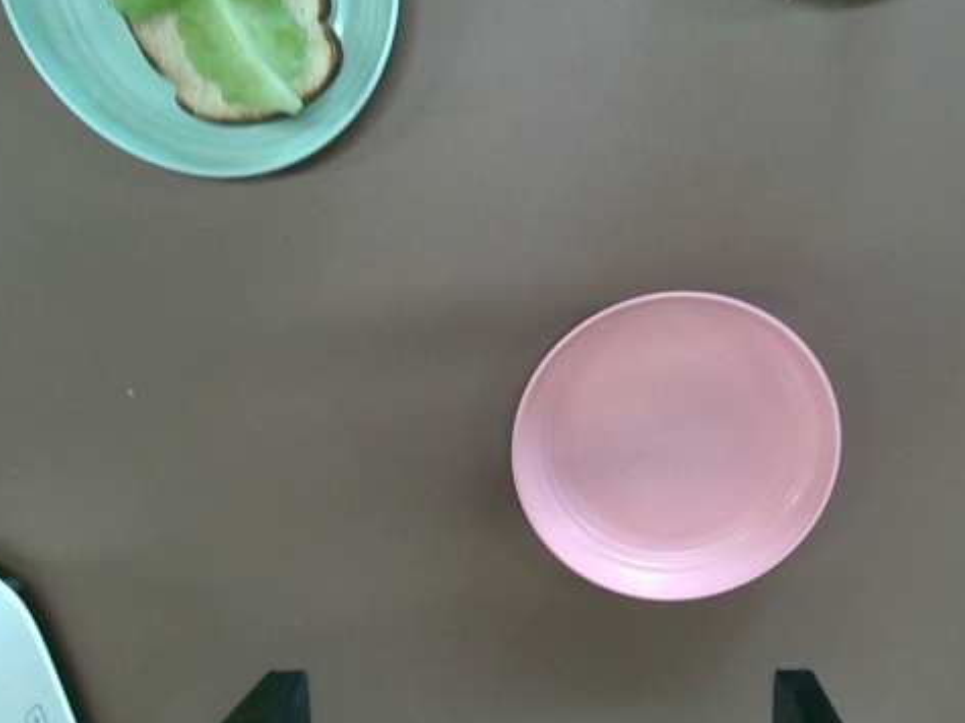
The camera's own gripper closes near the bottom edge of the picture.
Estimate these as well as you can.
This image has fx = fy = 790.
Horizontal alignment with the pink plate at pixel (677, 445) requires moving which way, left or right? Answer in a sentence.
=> To grasp the pink plate, the jaws have to slide right.
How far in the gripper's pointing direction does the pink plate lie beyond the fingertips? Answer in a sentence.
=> In the pointing direction, the distance still to close between the jaws and the pink plate is 33.3 cm.
